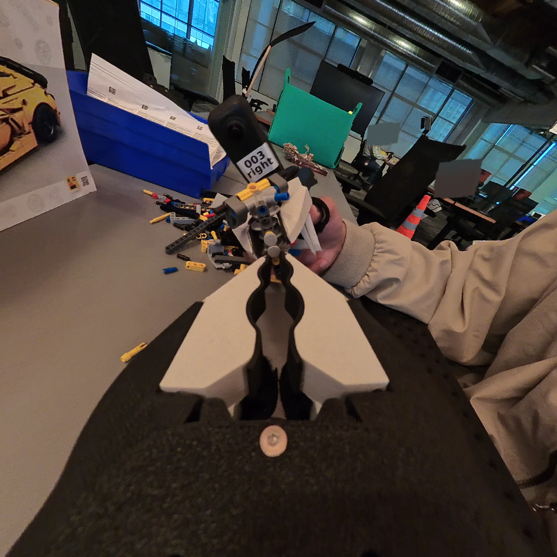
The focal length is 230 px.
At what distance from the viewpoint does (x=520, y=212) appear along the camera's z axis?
9.755 ft

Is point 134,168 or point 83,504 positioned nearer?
point 83,504

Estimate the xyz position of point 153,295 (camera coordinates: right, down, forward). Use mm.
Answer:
(-130, 18, 244)

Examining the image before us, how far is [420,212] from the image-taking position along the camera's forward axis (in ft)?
6.284

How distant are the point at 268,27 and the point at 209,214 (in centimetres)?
696.5

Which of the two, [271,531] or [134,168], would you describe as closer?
[271,531]

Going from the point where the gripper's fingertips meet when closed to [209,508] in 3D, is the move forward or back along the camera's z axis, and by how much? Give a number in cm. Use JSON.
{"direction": "back", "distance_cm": 11.2}

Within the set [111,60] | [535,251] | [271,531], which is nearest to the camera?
[271,531]

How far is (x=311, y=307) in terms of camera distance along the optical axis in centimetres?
9.2

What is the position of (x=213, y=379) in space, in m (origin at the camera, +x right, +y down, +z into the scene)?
(-0.018, 0.028, 0.066)

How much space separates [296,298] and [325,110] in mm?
1353

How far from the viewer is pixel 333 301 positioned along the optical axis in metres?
0.095

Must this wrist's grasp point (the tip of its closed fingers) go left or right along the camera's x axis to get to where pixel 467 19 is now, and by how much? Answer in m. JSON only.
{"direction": "right", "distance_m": 2.771}

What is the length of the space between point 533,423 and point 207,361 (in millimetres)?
367

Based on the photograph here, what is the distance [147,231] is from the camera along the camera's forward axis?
320 mm

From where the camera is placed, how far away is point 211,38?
4.842 metres

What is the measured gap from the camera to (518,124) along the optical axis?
181.37 inches

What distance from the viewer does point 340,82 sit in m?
4.559

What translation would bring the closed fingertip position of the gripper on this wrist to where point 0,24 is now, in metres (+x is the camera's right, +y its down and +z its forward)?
(-0.238, -0.203, 0.048)

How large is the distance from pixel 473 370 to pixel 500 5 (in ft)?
18.253

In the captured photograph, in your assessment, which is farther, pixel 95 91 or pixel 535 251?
pixel 95 91

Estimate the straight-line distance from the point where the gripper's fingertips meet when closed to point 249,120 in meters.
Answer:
0.162

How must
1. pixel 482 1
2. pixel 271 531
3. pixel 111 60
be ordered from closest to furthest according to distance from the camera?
pixel 271 531 → pixel 111 60 → pixel 482 1

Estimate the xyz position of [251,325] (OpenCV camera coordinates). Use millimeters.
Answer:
(-10, 17, 84)

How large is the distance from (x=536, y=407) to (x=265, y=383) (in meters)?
0.289

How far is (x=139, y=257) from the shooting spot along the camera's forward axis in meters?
0.277

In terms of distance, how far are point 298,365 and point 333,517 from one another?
34mm
